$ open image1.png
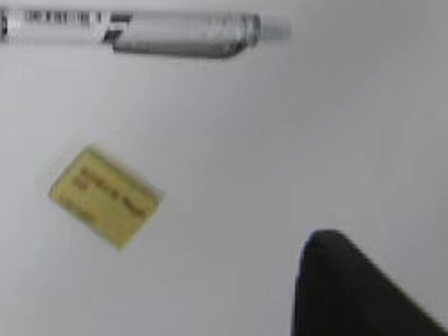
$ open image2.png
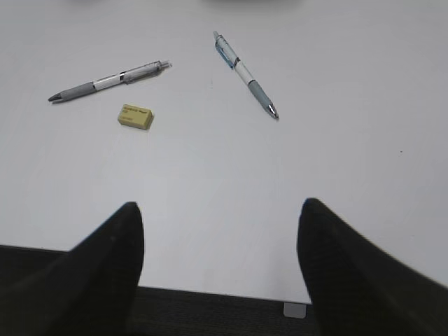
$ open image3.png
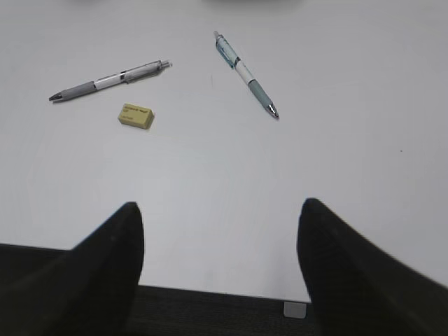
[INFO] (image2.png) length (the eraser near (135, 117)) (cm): 3.7
